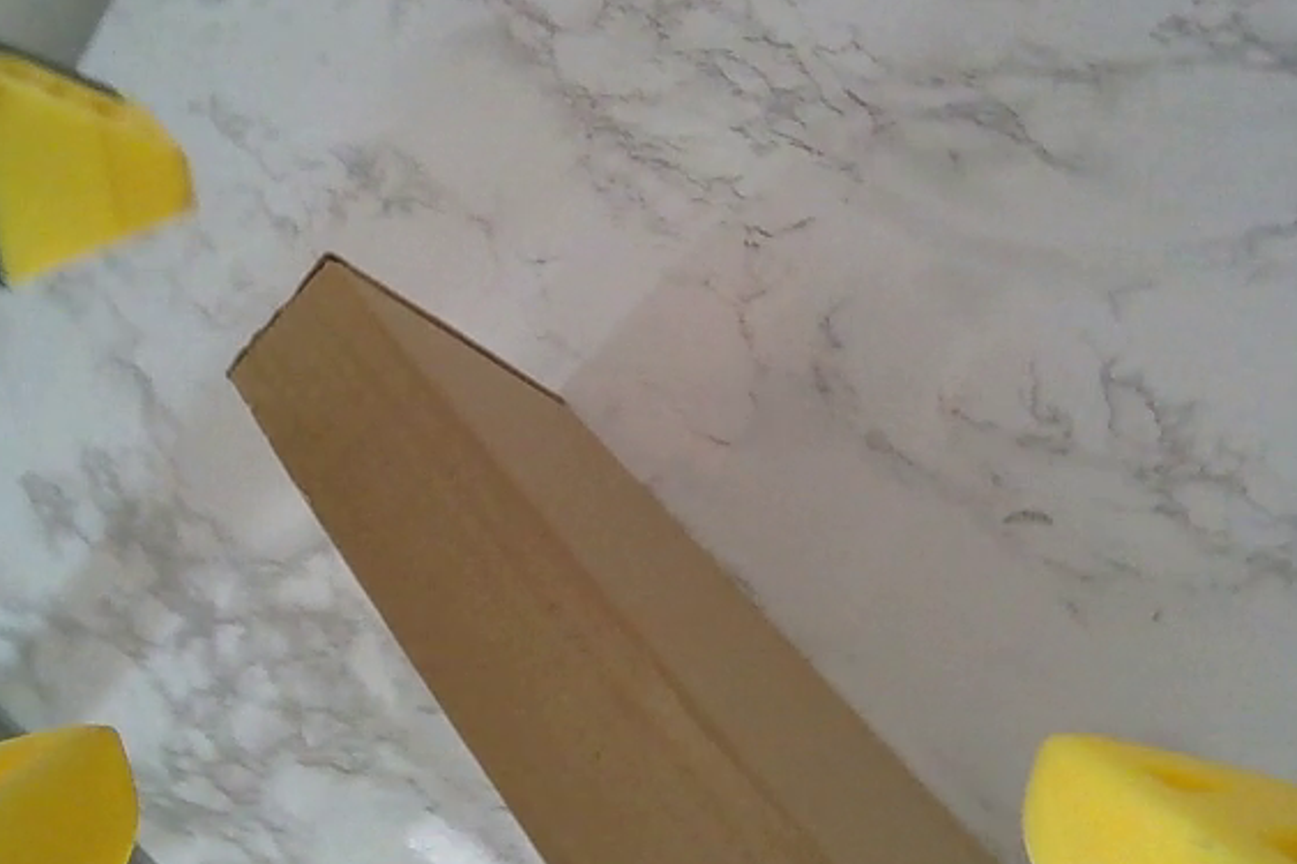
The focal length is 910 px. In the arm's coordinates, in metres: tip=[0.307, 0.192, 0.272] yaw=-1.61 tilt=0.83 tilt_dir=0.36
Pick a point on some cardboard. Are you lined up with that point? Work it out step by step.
Cardboard: at (724, 821)
Going straight down, the gripper lands at: (837, 746)
Offset right in the image: about -0.010 m
Offset up in the image: about -0.012 m
Image right, in the arm's axes = (cos(yaw), sin(yaw)) = (cos(-1.61), sin(-1.61)) = (-0.039, -0.999)
Image up, in the arm's axes = (-sin(yaw), cos(yaw)) = (0.999, -0.039)
Move = offset right * image right + offset up * image up = -0.010 * (-0.039, -0.999) + (-0.012) * (0.999, -0.039) = (-0.012, 0.010) m
New position = tip + move = (0.307, 0.192) + (-0.012, 0.010) = (0.295, 0.202) m
Length of the move = sqrt((-0.012)^2 + 0.010^2) = 0.016 m
Lined up (within 0.02 m)? 0.016 < 0.02, so yes
